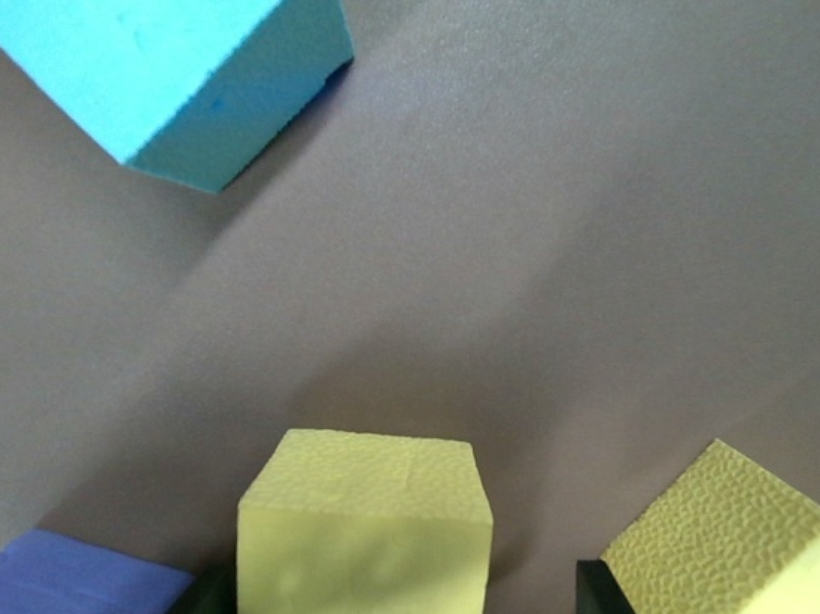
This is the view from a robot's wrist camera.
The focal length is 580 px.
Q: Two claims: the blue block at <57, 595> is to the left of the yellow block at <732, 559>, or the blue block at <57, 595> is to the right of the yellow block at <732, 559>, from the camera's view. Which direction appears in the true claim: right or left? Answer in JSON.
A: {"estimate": "left"}
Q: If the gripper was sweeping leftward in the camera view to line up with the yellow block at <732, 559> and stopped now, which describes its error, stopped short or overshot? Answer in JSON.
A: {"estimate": "overshot"}
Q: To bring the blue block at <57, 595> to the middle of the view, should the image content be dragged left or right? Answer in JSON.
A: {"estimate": "right"}
